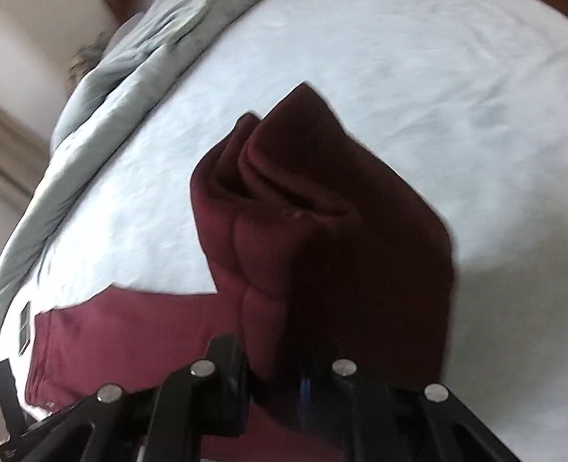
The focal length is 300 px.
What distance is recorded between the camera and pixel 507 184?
22.7 cm

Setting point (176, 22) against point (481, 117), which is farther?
point (176, 22)

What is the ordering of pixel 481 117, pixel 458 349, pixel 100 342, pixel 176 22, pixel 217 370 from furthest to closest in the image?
pixel 176 22 > pixel 100 342 > pixel 481 117 > pixel 458 349 > pixel 217 370

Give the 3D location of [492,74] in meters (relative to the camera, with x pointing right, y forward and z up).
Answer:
(0.280, 0.291, 0.210)

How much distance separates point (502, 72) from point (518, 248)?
0.261m

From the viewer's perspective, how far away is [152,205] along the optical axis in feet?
1.714

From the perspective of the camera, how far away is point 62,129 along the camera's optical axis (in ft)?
3.004

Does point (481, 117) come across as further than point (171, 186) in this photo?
No

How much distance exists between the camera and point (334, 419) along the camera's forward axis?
0.069 metres

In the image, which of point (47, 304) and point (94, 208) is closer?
point (47, 304)

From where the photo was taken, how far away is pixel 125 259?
469 mm

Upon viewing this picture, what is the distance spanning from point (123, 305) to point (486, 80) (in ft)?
1.924

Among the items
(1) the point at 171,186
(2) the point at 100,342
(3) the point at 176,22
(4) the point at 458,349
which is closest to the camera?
(4) the point at 458,349

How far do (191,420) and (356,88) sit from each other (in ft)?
1.510

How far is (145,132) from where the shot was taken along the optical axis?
2.466 ft

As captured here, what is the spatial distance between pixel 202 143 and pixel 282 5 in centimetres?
65.7

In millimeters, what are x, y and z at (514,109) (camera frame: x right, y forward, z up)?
(268, 254, 143)

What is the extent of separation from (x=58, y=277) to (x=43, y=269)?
14.0 cm

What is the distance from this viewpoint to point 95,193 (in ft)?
2.298

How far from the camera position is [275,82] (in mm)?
555

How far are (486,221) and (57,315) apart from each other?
0.663 m

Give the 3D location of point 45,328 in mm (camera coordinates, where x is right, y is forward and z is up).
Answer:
(-465, 431, -187)

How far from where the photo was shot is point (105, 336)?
36.0 centimetres
